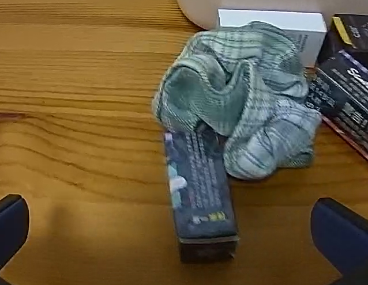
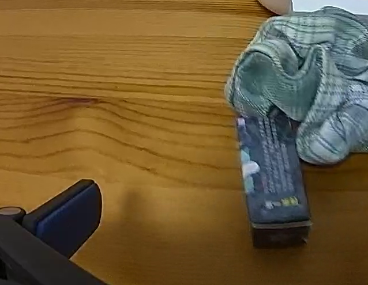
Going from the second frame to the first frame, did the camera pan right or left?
right
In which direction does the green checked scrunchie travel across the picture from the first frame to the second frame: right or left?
right
